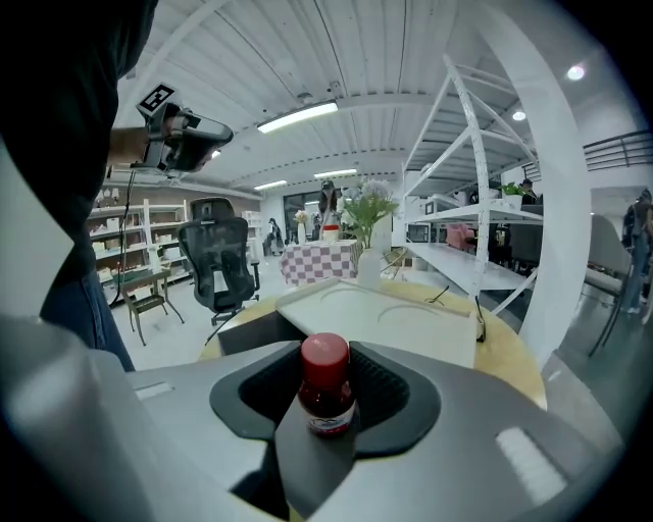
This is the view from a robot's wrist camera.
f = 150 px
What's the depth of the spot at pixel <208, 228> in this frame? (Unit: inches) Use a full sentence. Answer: The spot at pixel <208, 228> sits 35.4 in from the camera.
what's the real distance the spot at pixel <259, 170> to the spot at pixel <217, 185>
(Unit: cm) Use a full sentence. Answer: The actual distance between the spot at pixel <259, 170> and the spot at pixel <217, 185> is close to 162.4 cm.
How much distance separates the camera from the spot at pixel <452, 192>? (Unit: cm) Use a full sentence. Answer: The estimated depth of the spot at pixel <452, 192> from the camera is 163.2 cm.
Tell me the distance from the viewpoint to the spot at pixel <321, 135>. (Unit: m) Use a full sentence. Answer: The estimated depth of the spot at pixel <321, 135> from the camera is 2.616 m.
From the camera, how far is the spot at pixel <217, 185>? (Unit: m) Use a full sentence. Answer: In camera coordinates, the spot at pixel <217, 185> has a depth of 4.185 m.
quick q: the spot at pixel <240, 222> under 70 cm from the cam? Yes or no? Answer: no
